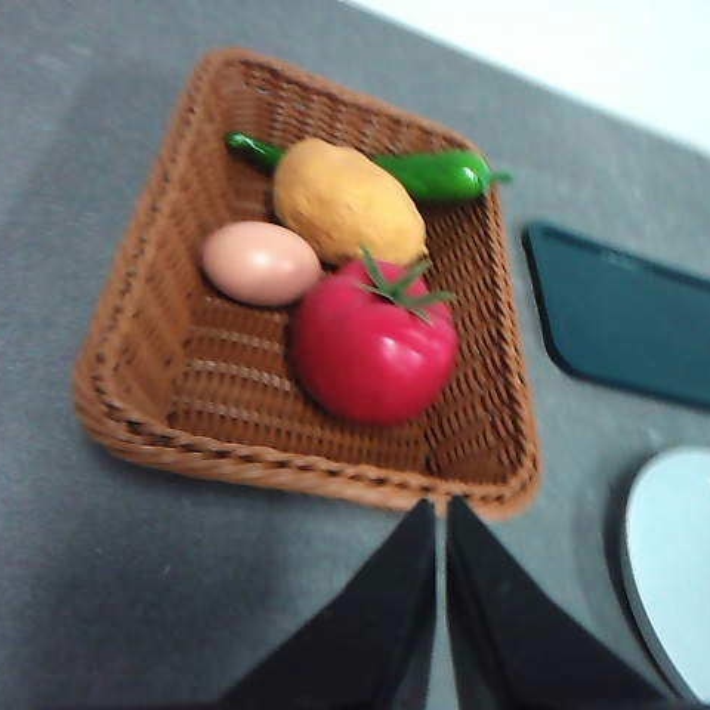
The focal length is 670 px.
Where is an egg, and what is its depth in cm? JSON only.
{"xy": [261, 262], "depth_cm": 33.7}
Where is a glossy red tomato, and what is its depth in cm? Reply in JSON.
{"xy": [373, 351], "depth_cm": 29.5}
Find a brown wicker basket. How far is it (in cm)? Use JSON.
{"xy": [136, 377], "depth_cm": 27.7}
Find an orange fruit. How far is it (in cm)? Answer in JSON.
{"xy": [349, 200], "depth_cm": 36.7}
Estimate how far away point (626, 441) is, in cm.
44.9
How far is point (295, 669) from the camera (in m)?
0.072
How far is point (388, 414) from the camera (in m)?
0.310
